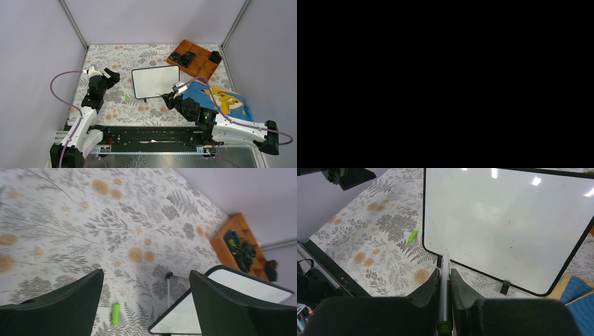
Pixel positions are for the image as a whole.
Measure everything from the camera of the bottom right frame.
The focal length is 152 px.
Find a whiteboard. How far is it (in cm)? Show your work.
Location: (507, 220)
Endpoints: (423, 225), (584, 236)
Span in pixels = √((584 − 423)² + (236 − 225)²) = 161 px
Physical span ≈ 29.9 cm
Distance from the camera = focal length × physical span / span in pixels = 152 × 29.9 / 161 = 28.2 cm
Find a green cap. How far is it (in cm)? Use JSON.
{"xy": [413, 236], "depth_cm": 44.7}
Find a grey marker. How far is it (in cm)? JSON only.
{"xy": [445, 273], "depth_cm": 13.7}
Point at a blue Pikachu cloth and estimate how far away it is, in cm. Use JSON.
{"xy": [577, 290], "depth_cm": 29.3}
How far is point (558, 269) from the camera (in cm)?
25.4
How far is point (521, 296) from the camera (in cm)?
32.4
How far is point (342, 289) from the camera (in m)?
0.415
